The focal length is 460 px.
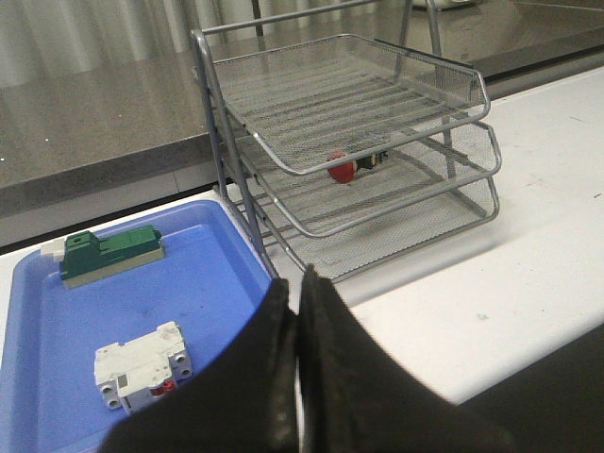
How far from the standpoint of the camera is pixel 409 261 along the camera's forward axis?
53.7 cm

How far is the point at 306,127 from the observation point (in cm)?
51.5

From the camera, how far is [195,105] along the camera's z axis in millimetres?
822

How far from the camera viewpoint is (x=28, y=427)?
1.283 feet

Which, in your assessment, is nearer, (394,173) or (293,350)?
(293,350)

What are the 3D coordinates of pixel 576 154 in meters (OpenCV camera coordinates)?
(0.415, -0.078, 0.708)

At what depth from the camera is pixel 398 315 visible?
0.467 metres

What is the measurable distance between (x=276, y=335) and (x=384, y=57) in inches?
24.07

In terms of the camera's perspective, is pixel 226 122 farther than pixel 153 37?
No

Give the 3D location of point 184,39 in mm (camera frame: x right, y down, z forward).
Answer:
(-315, -443, 1240)

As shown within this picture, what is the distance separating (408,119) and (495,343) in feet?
0.788

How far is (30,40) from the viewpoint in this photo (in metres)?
1.112

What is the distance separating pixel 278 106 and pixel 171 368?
13.19 inches

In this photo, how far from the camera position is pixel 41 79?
1144 mm

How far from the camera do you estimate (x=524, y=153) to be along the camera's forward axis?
2.398 ft

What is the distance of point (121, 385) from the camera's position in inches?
15.18

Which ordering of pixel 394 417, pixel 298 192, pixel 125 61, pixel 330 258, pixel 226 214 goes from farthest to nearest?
1. pixel 125 61
2. pixel 298 192
3. pixel 226 214
4. pixel 330 258
5. pixel 394 417

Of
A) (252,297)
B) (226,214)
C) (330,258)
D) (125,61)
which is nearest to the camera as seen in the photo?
(252,297)

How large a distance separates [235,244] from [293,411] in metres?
0.489

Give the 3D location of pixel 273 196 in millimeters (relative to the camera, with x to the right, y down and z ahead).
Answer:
(-29, -9, 448)

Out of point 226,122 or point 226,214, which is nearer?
point 226,122

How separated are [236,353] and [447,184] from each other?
1.453 feet

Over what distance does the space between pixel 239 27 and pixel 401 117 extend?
200mm
